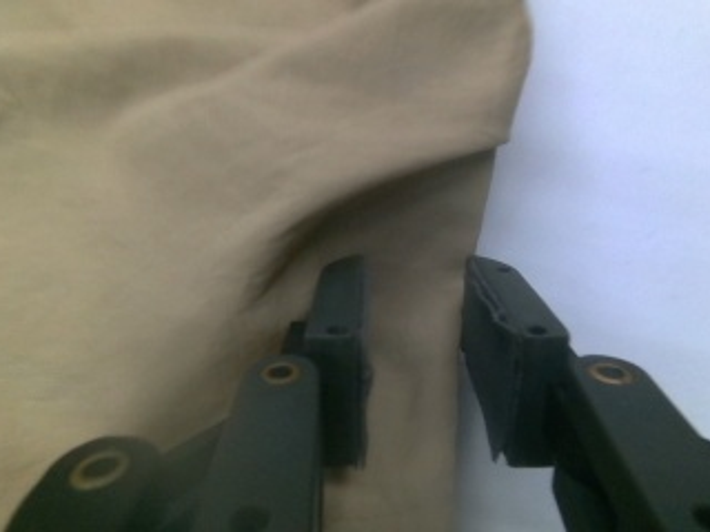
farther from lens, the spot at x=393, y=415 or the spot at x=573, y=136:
The spot at x=573, y=136
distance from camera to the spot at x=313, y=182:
109 millimeters
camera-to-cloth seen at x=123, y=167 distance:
128 millimeters
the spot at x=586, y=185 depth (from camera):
140 millimeters
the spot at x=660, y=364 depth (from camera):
117 millimeters
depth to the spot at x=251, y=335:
98 millimeters
